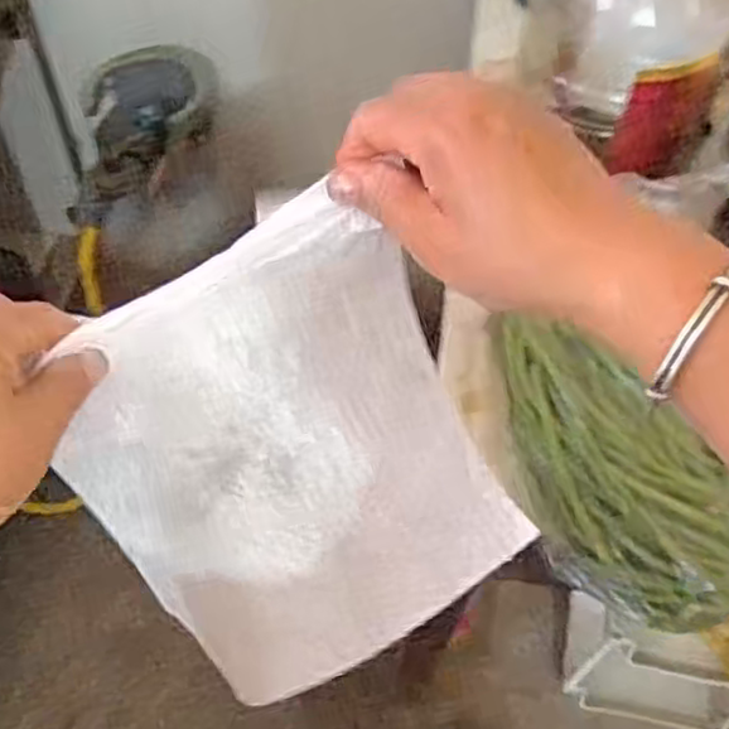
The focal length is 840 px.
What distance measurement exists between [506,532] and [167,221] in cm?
110.7

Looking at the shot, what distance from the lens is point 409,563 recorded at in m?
0.41

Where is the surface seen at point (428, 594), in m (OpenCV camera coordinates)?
(0.030, 0.114, 0.404)

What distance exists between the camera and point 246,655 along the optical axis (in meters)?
0.40

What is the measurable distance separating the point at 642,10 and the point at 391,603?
50.9 centimetres

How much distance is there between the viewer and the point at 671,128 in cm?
74.7

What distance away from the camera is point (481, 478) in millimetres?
428

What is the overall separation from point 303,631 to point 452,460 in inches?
4.45

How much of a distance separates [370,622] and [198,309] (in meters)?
0.17

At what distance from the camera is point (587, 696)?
1418 millimetres

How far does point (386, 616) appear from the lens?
15.60 inches

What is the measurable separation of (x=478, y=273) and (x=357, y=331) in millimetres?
98

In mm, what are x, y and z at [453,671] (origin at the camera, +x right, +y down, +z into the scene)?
(147, 525, 1390)

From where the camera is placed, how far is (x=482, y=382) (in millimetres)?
765

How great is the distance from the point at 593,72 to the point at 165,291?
0.49 m

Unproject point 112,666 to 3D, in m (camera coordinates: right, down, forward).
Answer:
(-0.430, 0.517, 1.346)

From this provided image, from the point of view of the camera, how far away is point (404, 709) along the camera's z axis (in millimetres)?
1349

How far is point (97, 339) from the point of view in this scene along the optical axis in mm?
355
